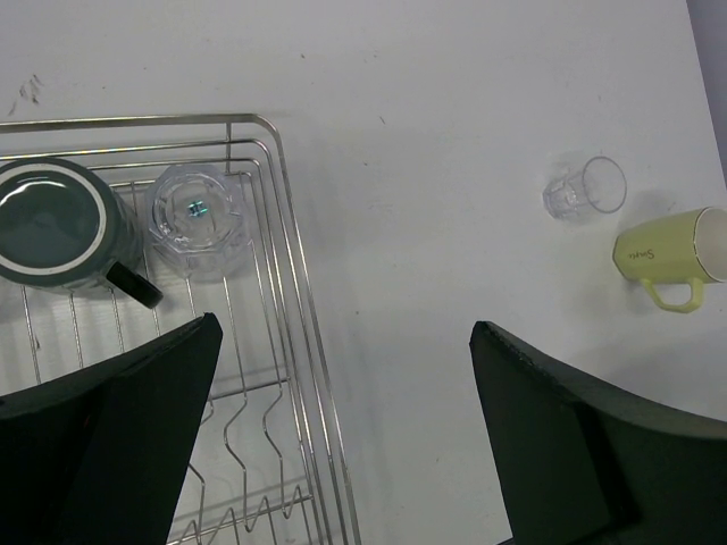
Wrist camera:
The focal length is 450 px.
[request] Which of the dark mug at <69, 232> and the dish rack at <266, 481> is closer to the fingertips of the robot arm?
[reply] The dark mug
